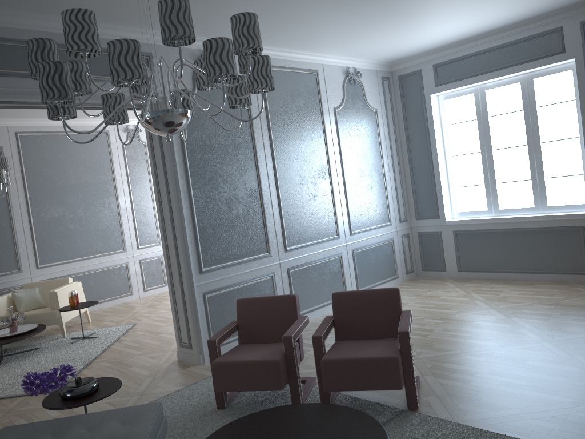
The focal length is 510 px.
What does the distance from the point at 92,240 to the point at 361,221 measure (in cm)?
398

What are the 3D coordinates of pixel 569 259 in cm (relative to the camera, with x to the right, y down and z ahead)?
(288, 51, 527)

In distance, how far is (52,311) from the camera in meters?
5.81

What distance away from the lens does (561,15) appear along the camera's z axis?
5.02 metres

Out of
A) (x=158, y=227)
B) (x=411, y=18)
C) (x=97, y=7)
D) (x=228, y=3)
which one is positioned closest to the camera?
(x=97, y=7)

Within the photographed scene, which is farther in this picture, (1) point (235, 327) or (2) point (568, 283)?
(2) point (568, 283)

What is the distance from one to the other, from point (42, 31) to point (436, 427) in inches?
139

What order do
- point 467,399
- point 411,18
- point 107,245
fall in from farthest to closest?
point 107,245 > point 411,18 > point 467,399

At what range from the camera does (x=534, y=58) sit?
17.2 ft

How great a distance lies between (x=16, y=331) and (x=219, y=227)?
2677 millimetres

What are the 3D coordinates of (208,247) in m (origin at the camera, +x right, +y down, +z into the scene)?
(-0.72, 0.31, 4.35)

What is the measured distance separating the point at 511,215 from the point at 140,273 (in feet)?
17.5

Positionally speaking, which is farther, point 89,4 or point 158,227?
point 158,227

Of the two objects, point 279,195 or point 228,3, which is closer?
point 228,3

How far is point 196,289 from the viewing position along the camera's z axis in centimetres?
424

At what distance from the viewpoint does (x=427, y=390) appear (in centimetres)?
314

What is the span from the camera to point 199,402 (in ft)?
11.2

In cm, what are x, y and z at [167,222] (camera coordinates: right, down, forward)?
(-106, 10, 430)

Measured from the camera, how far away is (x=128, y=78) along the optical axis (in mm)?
1710

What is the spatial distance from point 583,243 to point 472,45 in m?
2.45

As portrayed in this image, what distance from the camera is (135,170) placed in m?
7.87

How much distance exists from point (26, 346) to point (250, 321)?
348 centimetres

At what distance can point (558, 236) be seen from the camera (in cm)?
532
